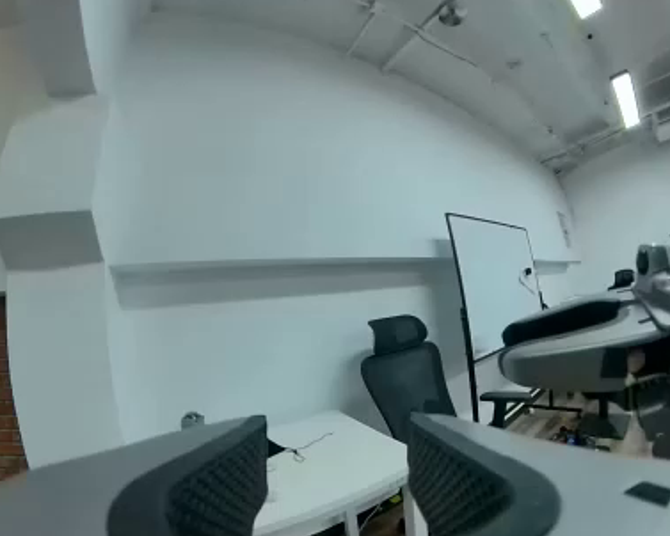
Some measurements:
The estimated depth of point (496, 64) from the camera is 2.03 m.
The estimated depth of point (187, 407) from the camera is 0.96 m.
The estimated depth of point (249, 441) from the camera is 0.08 m.
